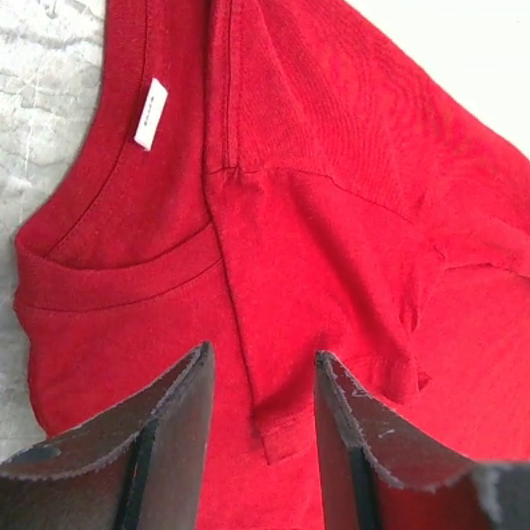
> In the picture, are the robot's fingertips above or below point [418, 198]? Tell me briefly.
The robot's fingertips appear below point [418, 198] in the picture.
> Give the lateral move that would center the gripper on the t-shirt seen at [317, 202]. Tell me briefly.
Around 0.023 metres to the right.
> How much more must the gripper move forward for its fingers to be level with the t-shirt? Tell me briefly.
0.147 metres more.
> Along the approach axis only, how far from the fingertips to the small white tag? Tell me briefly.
Still 0.126 metres.
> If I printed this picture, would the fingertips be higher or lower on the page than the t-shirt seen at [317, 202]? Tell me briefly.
The fingertips are lower in the picture.
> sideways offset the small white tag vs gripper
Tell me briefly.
Should be 0.050 metres to the left.
